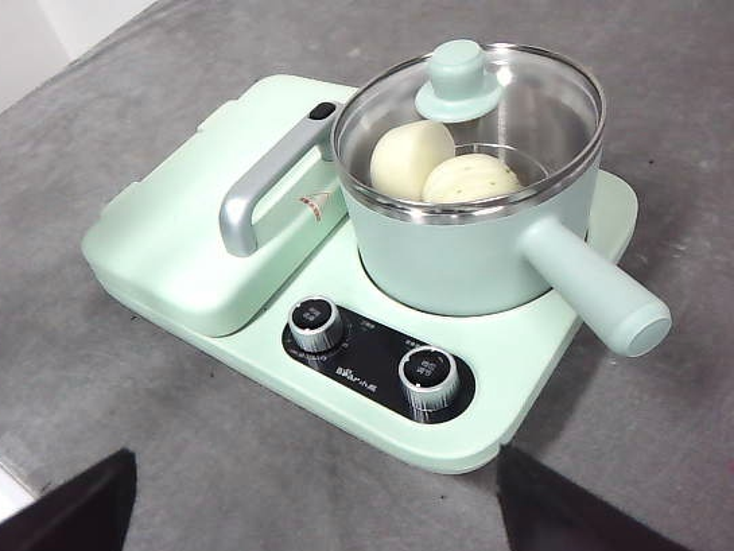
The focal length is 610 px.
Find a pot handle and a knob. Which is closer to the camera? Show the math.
Pot handle: pixel (618, 309), depth: about 28.4 cm
Knob: pixel (427, 367), depth: about 34.7 cm
Comparison: 28.4 < 34.7
Closer: pot handle
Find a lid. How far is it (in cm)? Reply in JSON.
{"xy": [520, 104], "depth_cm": 38.9}
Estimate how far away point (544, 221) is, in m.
0.33
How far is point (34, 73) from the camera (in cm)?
149.2
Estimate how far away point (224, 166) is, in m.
0.49
